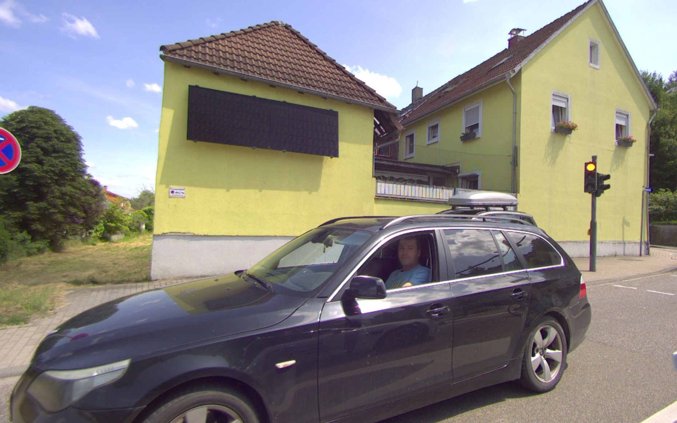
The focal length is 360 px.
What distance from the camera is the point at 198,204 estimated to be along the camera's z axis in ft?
25.3

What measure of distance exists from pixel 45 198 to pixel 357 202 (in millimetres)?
32401

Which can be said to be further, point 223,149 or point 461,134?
point 461,134

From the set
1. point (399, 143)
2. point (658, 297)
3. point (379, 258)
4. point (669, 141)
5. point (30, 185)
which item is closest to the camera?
point (379, 258)

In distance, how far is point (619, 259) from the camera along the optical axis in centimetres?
1237

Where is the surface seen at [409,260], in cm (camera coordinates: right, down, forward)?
(76, 50, 383)

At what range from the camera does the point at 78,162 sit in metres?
32.6

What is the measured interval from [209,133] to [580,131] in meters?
13.4

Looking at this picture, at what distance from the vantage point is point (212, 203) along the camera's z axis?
7809mm

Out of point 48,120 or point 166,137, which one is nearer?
point 166,137

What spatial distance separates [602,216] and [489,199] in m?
8.74

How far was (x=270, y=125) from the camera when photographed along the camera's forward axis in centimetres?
815

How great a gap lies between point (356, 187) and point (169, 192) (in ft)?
14.4

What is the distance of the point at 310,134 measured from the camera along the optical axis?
8579mm

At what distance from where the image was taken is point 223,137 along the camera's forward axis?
7.78 meters

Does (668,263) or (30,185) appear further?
(30,185)

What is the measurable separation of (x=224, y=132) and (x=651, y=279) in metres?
10.9

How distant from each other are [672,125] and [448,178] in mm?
33169

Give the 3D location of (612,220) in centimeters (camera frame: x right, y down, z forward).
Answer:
(1126, 34, 1454)

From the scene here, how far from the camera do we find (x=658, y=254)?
45.7 ft

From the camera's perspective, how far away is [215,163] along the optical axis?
7.81 m

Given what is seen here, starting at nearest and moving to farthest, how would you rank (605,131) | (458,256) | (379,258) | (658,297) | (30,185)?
(458,256)
(379,258)
(658,297)
(605,131)
(30,185)

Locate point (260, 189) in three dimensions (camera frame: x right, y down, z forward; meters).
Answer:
(-1.78, -0.49, 8.24)
